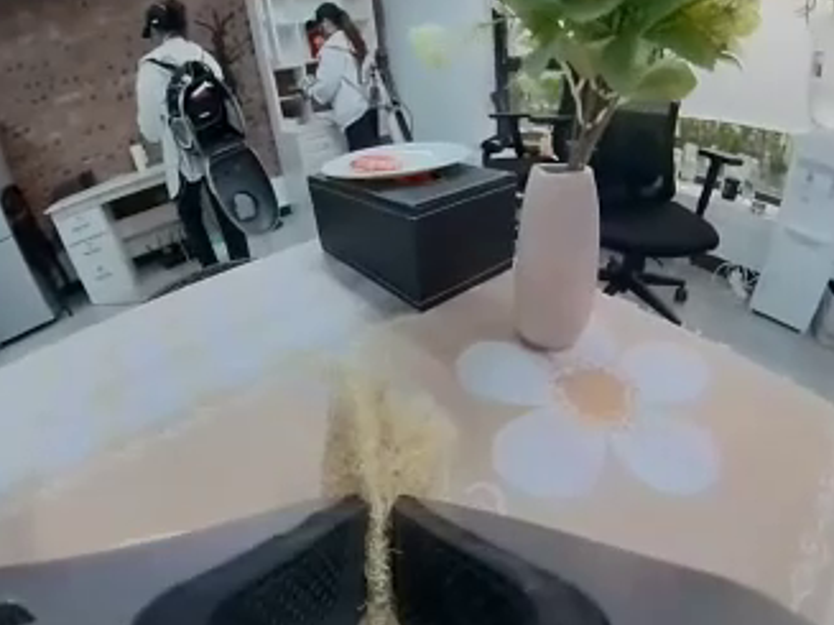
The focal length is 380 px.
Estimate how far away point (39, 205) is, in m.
2.19
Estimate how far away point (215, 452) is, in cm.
22.5
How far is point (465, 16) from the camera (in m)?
2.33
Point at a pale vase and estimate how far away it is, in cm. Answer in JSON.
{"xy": [554, 251], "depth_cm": 22.9}
